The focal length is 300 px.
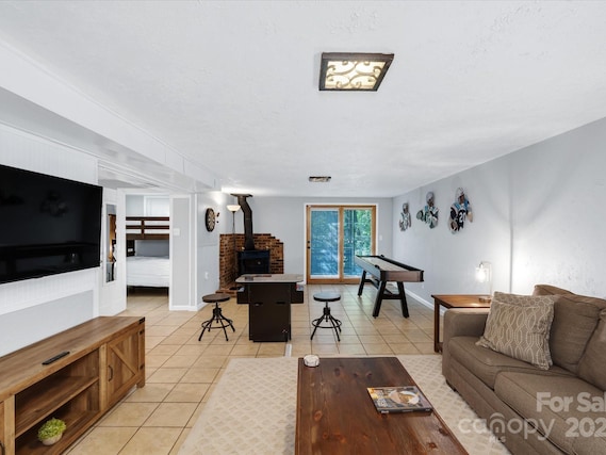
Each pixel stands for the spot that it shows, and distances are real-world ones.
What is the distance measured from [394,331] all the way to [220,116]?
3571 mm

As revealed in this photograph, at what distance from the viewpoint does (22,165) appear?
2.04 metres

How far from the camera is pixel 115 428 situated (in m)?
2.22

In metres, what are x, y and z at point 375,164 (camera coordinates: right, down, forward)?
(0.92, -0.79, 3.78)

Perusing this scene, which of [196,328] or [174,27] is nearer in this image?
[174,27]

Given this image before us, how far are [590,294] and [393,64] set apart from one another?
2.44m

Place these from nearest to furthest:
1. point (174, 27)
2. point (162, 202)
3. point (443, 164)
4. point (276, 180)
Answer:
1. point (174, 27)
2. point (443, 164)
3. point (276, 180)
4. point (162, 202)

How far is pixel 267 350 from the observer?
364cm

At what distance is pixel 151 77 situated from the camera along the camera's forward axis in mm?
1637

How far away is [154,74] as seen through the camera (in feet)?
5.26

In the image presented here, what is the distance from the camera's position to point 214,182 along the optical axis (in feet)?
14.9

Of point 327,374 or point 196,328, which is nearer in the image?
point 327,374

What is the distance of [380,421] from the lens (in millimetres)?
1615

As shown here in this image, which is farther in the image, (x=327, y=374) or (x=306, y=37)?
(x=327, y=374)

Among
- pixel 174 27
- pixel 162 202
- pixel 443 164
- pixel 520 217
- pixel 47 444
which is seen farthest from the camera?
pixel 162 202

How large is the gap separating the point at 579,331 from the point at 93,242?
375 cm

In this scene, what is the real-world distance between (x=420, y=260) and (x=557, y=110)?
164 inches

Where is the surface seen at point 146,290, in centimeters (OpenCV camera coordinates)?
(-356, 143, 686)

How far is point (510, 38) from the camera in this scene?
131 cm

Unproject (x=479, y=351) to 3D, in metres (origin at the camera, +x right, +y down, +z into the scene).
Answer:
(1.40, 0.98, 2.36)

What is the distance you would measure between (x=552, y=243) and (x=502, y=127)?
121 centimetres

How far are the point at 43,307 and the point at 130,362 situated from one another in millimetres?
806

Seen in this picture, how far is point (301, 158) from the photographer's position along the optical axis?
3438 millimetres
